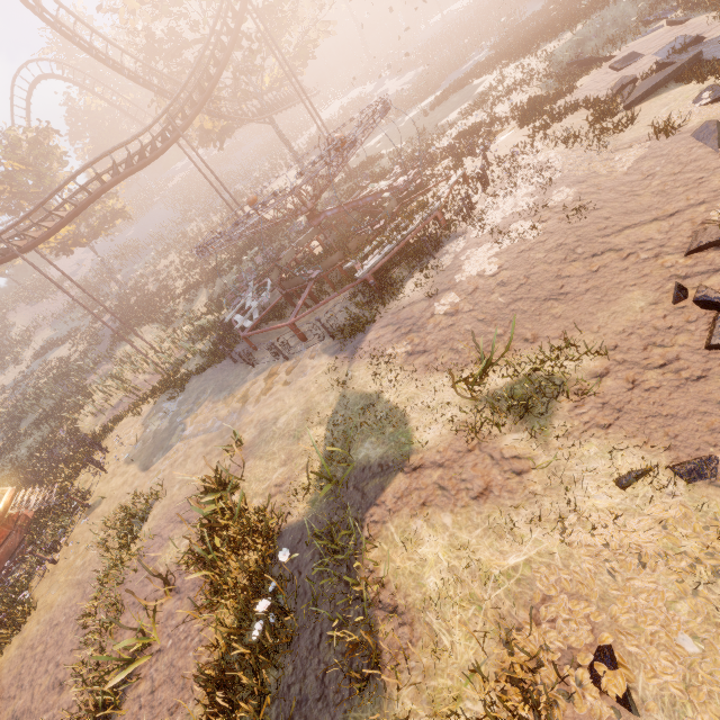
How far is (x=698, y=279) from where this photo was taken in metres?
5.77

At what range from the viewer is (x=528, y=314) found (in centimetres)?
735

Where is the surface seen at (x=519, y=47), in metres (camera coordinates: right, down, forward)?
(9.81, -19.24, 22.19)

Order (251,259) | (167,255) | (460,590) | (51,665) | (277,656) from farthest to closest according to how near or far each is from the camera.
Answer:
1. (167,255)
2. (251,259)
3. (51,665)
4. (277,656)
5. (460,590)

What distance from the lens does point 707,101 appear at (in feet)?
29.5

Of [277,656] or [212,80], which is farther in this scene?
[212,80]

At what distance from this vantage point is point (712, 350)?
4.90 m

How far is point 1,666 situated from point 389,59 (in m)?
73.2

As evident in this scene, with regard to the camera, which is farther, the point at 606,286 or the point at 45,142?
the point at 45,142

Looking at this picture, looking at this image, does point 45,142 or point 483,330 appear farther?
point 45,142

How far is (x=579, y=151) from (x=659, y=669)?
1220 cm

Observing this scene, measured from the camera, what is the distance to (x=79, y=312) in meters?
43.4

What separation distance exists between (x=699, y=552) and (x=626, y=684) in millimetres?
1411

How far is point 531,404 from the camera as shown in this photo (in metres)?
5.91

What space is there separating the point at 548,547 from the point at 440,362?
13.4ft

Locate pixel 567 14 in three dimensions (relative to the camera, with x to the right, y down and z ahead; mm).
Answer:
(12270, -20450, 21281)

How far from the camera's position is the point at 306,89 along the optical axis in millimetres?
40500

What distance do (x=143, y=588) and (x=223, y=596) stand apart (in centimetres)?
310

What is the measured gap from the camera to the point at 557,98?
1483cm

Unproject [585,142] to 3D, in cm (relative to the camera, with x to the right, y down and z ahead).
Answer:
(684, -660, 1092)

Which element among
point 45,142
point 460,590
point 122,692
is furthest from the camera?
point 45,142

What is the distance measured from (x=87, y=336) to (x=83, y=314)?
21.7 ft

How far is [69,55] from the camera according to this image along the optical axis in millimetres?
58250
